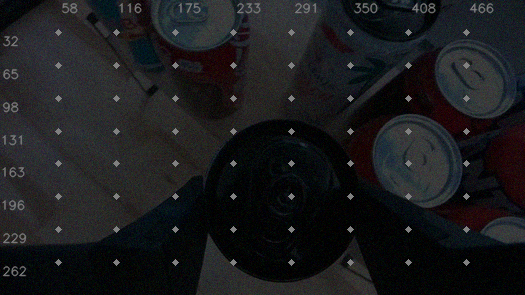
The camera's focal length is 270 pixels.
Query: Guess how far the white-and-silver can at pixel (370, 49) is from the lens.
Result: It's roughly 13.8 centimetres from the lens.
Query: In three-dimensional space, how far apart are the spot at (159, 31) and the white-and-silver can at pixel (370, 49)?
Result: Around 11.9 centimetres.
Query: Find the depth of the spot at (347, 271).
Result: It's 39.1 centimetres away.
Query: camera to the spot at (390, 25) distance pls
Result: 13.4 centimetres, roughly.
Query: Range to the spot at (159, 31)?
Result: Around 15.7 centimetres.
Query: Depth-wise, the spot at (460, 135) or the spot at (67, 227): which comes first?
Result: Looks like the spot at (460, 135).
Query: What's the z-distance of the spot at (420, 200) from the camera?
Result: Depth: 14.6 centimetres.
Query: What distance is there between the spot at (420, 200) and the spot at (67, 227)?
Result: Around 43.4 centimetres, point to point.
